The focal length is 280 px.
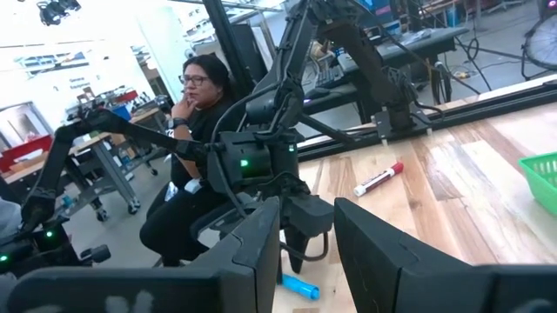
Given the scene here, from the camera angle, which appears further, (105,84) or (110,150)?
(105,84)

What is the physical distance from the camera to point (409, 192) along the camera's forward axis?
1.681 feet

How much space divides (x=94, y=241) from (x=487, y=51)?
5.165m

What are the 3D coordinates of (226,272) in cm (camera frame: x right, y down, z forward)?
(-0.8, 1.6, 4.0)

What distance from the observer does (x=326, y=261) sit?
0.435 m

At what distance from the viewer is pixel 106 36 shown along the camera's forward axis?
4194 millimetres

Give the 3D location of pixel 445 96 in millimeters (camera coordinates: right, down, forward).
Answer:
(873, -329, 1477)

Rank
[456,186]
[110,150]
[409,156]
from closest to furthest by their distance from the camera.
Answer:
[456,186]
[409,156]
[110,150]

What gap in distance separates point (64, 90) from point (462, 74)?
5.421 metres

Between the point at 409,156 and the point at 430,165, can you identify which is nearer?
the point at 430,165

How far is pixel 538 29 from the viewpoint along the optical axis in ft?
9.273

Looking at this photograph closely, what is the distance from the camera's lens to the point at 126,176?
397.9 centimetres

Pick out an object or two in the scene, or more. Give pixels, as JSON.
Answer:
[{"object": "seated person", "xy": [196, 130]}]

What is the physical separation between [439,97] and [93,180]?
3.793 metres

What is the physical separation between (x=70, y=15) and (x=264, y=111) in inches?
200.22

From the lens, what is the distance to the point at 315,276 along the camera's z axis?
41.6 centimetres

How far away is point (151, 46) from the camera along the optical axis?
375.1cm

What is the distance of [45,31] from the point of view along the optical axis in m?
3.990
